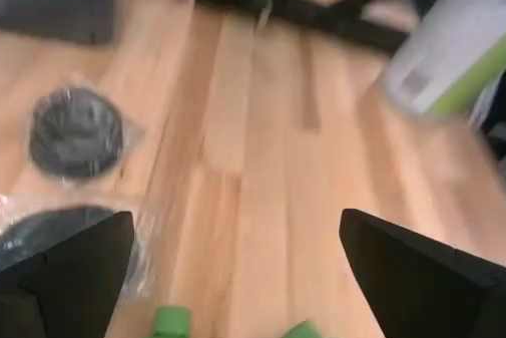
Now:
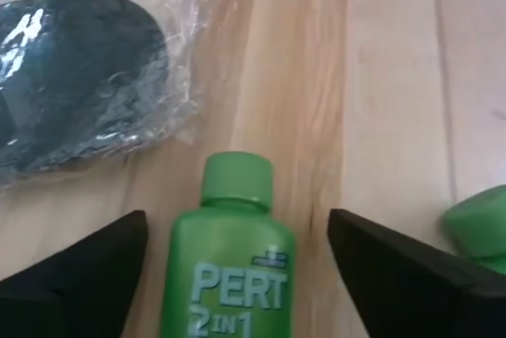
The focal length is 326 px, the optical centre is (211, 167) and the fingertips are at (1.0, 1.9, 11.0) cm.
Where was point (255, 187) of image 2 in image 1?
[180, 326]
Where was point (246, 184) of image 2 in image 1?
[176, 324]
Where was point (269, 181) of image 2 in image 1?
[187, 321]
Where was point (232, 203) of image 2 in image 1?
[169, 334]
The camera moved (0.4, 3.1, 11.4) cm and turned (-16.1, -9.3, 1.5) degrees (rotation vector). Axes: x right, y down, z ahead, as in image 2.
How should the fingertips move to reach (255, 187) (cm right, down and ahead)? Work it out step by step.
In image 1: (180, 326)
Lens distortion: small, but there's too little parallax to triangulate reliably
Estimated depth: about 9.4 cm
Right of the camera = (x - centre x) * depth / focal length = (255 - 211) * 9.4 / 326 = 1.3 cm
Down from the camera = (y - centre y) * depth / focal length = (187 - 167) * 9.4 / 326 = 0.6 cm
Offset = (right, down, depth) - fingertips = (1.3, 0.6, 9.4) - (1.0, 1.9, 11.0) = (0.3, -1.3, -1.6) cm
Between the fingers? maybe
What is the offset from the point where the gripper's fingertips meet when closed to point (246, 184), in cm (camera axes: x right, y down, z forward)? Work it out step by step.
In image 1: (176, 324)
Lens distortion: small
Corrected for the turn = (176, 324) rotated by (16.1, 9.3, -1.5) degrees = (233, 222)
Shift in y = 222 - 184 = 38 px
Pixels from centre = 222 - 167 = 55 px
Depth = (focal length * move down - pixels from centre * move ahead) / shift = (326 * 3.1 - 55 * 11.4) / 38 = (1010.6 - 627) / 38 = 383.6 / 38 = 10.1 cm
Right of the camera = (x - centre x) * depth / focal length = (246 - 211) * 10.1 / 326 = 1.1 cm
Down from the camera = (y - centre y) * depth / focal length = (184 - 167) * 10.1 / 326 = 0.5 cm
Offset = (right, down, depth) - fingertips = (1.1, 0.5, 10.1) - (1.0, 1.9, 11.0) = (0.1, -1.4, -0.9) cm
Between the fingers? maybe
